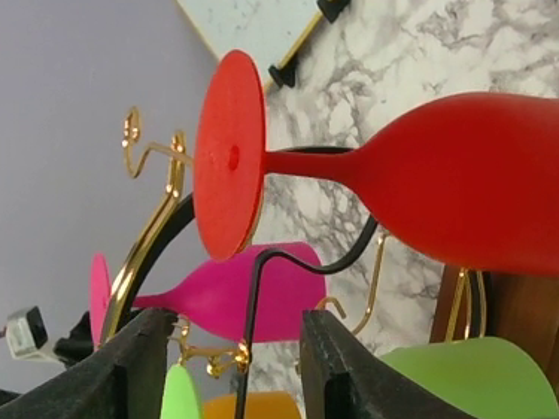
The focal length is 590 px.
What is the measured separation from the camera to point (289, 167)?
0.734 ft

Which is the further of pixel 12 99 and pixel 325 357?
pixel 12 99

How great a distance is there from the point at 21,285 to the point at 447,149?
790 mm

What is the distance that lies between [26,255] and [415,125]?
0.77 metres

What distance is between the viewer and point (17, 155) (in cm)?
84.1

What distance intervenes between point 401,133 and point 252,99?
0.07 m

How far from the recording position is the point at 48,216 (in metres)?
0.87

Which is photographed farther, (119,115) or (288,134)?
(119,115)

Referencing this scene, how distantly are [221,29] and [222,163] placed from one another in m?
0.66

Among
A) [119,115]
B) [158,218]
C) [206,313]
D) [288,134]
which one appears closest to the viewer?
[158,218]

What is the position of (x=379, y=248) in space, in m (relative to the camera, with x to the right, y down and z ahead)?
(0.097, 0.038, 0.576)

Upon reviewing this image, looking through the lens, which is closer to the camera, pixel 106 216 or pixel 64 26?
pixel 64 26

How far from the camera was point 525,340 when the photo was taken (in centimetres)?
39.0

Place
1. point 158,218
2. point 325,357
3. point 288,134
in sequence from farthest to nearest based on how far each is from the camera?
point 288,134, point 158,218, point 325,357

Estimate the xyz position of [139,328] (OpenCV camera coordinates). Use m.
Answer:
(-0.030, 0.025, 0.123)

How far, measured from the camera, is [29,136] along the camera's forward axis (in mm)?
844

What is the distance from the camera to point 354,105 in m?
0.66

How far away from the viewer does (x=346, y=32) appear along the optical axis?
0.68 m

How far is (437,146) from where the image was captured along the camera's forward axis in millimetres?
238

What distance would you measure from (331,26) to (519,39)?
313 mm

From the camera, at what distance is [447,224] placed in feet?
0.80

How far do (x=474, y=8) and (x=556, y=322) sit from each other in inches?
10.12

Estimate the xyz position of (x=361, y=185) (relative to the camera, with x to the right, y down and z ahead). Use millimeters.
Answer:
(33, -9, 241)
